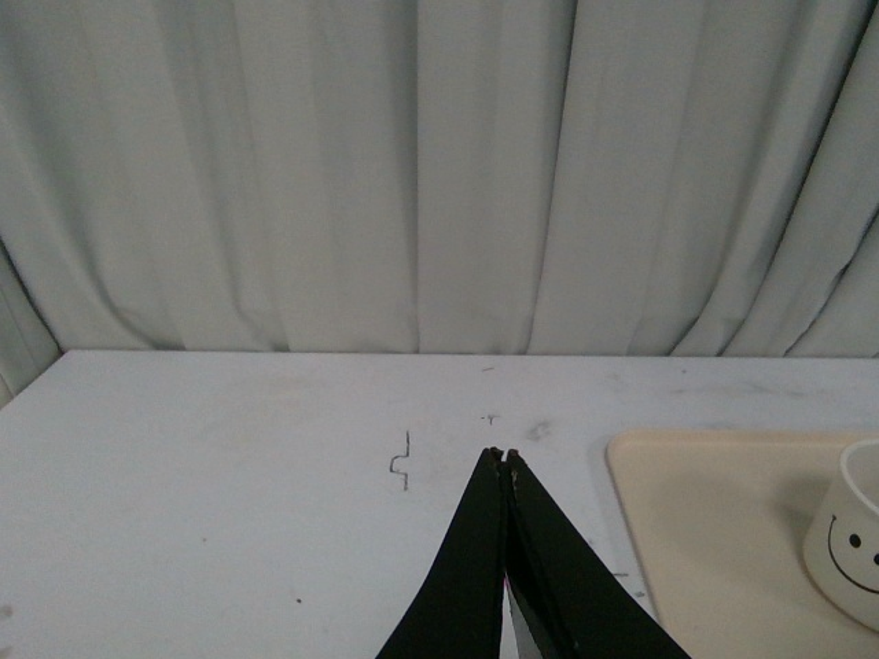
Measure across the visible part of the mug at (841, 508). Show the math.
Actual span ≈ 9.7 cm
Endpoints: (841, 453), (841, 610)
Span in pixels = 610 - 453 = 157 px
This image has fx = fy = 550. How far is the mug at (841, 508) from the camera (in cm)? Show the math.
Distance from the camera = focal length * actual span / span in pixels = 550 * 9.7 / 157 = 34.0 cm
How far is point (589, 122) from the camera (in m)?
0.44
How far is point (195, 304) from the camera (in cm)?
55.8
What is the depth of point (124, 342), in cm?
60.4
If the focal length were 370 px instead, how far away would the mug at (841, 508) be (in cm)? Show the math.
Distance from the camera = focal length * actual span / span in pixels = 370 * 9.7 / 157 = 22.9 cm
